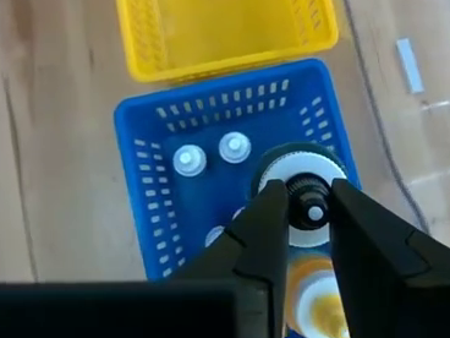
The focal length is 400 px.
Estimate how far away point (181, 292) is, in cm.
3.5
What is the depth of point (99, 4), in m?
0.264
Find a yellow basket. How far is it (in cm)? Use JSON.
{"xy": [226, 9], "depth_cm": 27.1}
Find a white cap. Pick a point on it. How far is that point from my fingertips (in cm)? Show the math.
Where the fingertips would meet: pixel (316, 202), depth ≈ 10.9 cm
White cap: pixel (235, 142), depth ≈ 21.5 cm
Forward = object depth - fingertip depth = 21.5 - 10.9 = 10.6 cm
Right of the fingertips ≈ -3.3 cm
Down from the fingertips ≈ -1.4 cm
Distance = √(forward² + right² + down²) = √(10.6² + (-3.3)² + (-1.4)²) = 11.2 cm
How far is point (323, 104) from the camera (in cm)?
21.8
